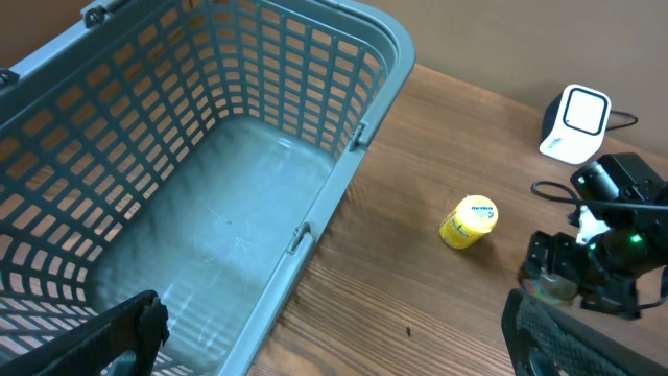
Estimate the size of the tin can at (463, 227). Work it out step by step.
Physical size ≈ 9.7 cm
Opposite edges: (447, 244), (491, 200)
Size in the image = sqrt((491 - 447)^2 + (244 - 200)^2) = 62 px
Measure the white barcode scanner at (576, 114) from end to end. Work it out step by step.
Physical size ≈ 14.0 cm
Opposite edges: (563, 160), (585, 87)
Size in the image = sqrt((585 - 563)^2 + (160 - 87)^2) = 76 px
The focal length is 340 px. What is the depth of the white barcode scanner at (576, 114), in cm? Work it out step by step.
Distance from the camera = focal length * physical size / size in the image = 340 * 14.0 / 76 = 62.6 cm
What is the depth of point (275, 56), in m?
0.456
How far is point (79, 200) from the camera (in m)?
0.377
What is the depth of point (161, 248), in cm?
46.7
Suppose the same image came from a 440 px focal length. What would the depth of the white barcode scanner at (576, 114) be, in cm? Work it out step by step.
Distance from the camera = focal length * physical size / size in the image = 440 * 14.0 / 76 = 81.1 cm
